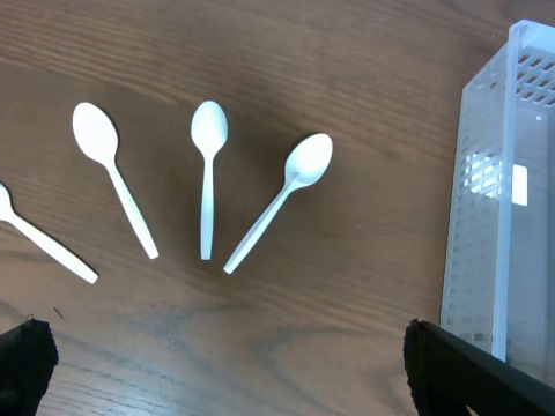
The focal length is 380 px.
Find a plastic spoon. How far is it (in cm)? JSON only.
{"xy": [95, 132], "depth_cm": 36.5}
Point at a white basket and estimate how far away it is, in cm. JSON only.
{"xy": [518, 258], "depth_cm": 37.0}
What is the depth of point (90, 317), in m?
0.329
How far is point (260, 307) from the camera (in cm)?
34.1
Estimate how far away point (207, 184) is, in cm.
36.8
